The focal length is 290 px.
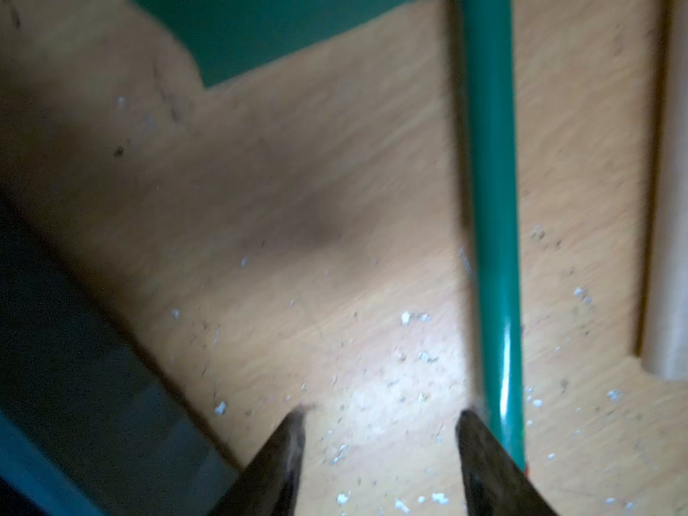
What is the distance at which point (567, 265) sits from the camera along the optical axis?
0.143 meters

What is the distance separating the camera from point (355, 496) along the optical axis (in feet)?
0.574

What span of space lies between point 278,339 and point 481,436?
11.1 cm

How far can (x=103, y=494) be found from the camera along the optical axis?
10.7 centimetres

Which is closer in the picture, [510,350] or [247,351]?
[510,350]

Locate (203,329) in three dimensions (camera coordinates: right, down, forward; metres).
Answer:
(-0.073, 0.036, 0.161)

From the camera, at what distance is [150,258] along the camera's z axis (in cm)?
15.6

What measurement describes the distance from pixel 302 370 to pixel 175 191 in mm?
106

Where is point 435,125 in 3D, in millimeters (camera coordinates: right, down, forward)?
(45, -59, 136)

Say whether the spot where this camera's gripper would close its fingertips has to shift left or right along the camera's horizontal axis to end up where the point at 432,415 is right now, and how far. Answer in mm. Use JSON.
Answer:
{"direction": "right", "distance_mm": 42}

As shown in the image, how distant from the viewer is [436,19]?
128mm

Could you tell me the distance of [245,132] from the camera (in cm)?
14.2

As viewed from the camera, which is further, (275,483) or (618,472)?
(618,472)

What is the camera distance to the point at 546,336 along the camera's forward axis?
150 mm

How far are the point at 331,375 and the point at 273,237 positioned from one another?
7.7 cm

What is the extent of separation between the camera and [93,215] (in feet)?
0.502

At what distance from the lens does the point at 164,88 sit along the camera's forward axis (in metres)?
0.141

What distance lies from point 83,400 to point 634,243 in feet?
0.856

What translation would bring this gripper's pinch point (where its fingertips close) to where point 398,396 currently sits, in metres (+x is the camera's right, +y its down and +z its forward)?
(0.022, 0.023, 0.067)

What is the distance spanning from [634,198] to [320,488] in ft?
0.762

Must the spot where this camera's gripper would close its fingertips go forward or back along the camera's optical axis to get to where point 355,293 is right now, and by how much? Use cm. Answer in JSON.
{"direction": "forward", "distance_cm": 5.8}

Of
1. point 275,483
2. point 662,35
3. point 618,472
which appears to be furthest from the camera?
point 618,472

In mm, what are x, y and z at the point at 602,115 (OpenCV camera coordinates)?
(127, -66, 129)

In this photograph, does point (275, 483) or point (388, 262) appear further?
point (388, 262)

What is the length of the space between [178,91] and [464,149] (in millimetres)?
135

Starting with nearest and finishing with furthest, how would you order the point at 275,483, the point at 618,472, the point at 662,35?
the point at 275,483 → the point at 662,35 → the point at 618,472

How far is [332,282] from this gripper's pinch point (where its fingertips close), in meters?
0.071
